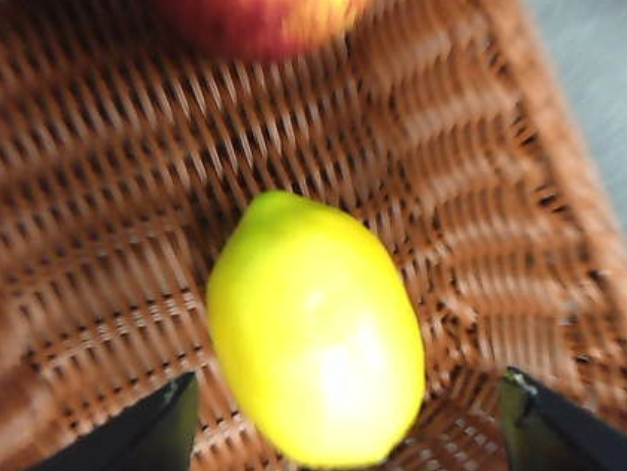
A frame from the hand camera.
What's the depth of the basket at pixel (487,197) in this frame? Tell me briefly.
21.1 centimeters.
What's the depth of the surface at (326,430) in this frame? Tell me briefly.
17.8 centimeters.
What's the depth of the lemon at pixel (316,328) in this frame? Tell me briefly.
17.5 centimeters.
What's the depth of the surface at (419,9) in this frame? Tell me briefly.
20.5 centimeters.
